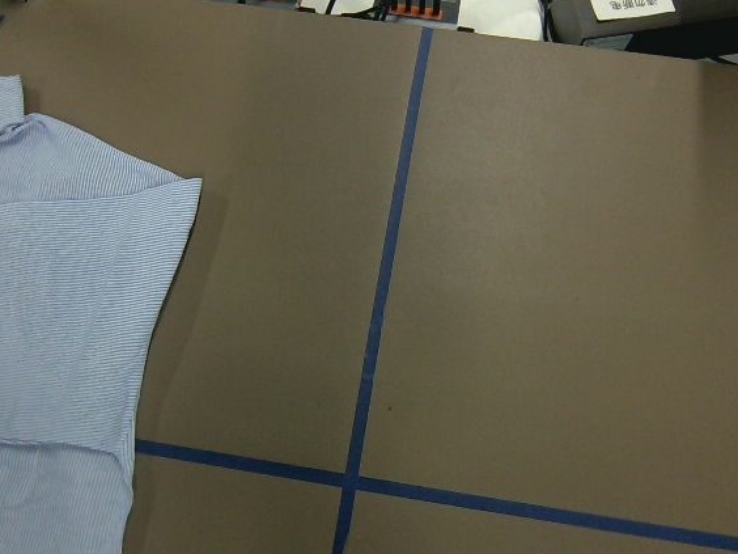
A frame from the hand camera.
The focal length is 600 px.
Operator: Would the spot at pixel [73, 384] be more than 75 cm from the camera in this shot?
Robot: no
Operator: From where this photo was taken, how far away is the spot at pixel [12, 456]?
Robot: Maybe 45.5 cm.
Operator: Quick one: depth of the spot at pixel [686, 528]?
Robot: About 43.6 cm from the camera.
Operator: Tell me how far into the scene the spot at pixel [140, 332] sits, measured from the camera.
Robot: 47.8 cm.
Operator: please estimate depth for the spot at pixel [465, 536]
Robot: The spot at pixel [465, 536] sits about 43.8 cm away.
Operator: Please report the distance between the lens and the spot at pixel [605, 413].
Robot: Around 45.9 cm.
